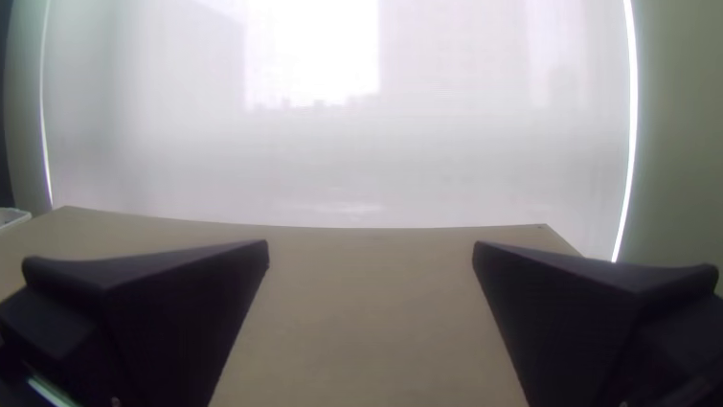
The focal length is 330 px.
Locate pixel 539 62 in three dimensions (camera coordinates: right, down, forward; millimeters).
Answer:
(369, -282, 561)

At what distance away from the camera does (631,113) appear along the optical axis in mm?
559

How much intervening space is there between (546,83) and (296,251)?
58.2 cm

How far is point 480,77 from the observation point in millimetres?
587

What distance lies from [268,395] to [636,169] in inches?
33.67

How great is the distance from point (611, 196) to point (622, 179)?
53 millimetres

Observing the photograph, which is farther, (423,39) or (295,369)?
(423,39)

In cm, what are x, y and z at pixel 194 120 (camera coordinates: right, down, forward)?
(-39.1, -18.4, 68.0)

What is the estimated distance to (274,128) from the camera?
0.67 m

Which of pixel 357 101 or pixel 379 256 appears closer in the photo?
pixel 379 256

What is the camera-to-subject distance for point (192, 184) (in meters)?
0.73

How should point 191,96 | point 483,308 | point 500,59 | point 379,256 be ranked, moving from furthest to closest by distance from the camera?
point 191,96 > point 500,59 > point 379,256 > point 483,308

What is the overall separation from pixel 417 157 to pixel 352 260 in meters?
0.28

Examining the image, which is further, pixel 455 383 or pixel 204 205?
pixel 204 205

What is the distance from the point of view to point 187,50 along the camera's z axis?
0.63 metres

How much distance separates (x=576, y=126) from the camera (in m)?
0.59

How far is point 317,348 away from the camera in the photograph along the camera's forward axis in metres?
0.28

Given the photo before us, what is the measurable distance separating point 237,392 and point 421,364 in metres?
0.15

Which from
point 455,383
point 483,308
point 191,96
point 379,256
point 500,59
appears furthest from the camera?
point 191,96

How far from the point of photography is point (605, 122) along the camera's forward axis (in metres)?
0.58

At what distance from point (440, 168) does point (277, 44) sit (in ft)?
1.39

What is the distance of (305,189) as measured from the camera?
2.282 ft

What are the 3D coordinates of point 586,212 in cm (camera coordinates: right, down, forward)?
(52.5, 3.5, 64.3)
